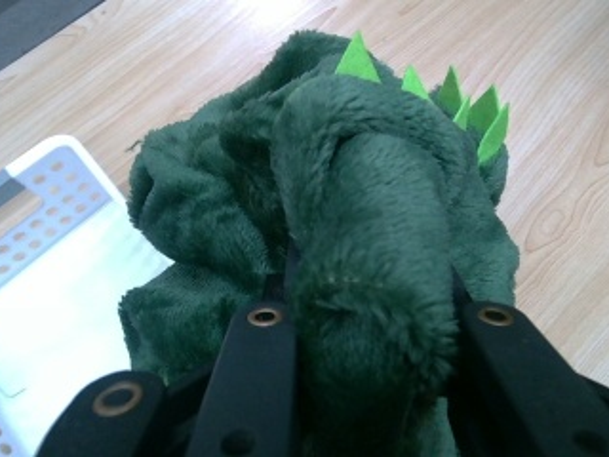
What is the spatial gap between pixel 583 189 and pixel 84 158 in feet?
1.19

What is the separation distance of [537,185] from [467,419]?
0.986 feet

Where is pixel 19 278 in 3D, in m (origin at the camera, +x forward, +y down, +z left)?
(0.323, 0.039, 0.221)

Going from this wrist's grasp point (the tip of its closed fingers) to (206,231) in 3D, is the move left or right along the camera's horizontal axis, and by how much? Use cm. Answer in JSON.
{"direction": "left", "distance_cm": 4.1}

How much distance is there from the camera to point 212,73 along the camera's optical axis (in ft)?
1.26

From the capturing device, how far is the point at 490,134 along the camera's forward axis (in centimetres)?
12.1

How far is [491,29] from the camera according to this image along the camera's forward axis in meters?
0.38

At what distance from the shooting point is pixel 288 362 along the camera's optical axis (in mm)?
64

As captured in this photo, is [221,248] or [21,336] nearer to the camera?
[221,248]

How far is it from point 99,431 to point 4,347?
1.059 feet

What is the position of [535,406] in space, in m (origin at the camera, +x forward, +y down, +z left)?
(0.052, 0.023, -0.030)

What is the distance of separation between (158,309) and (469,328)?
86mm

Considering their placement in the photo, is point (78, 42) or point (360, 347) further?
point (78, 42)

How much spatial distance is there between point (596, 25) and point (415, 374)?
44.5 centimetres

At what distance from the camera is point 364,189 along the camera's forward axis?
0.251 ft

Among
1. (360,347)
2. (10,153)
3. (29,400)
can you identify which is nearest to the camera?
(360,347)

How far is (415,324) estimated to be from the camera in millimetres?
66

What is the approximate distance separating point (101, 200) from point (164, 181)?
233mm

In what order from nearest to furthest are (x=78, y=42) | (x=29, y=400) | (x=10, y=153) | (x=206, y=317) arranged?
(x=206, y=317) → (x=29, y=400) → (x=10, y=153) → (x=78, y=42)

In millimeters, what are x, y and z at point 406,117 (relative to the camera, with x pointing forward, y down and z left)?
(83, -22, -21)

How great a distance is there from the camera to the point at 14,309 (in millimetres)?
315

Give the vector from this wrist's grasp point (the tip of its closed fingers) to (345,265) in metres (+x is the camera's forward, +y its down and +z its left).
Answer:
(-0.043, -0.001, 0.005)

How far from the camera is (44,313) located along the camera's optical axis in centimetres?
31.3

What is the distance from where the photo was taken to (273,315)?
78 mm

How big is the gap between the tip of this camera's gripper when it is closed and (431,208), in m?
0.04

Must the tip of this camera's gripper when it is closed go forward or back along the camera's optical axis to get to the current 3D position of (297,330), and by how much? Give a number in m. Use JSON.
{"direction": "back", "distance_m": 0.041}

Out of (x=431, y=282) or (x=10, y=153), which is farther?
(x=10, y=153)
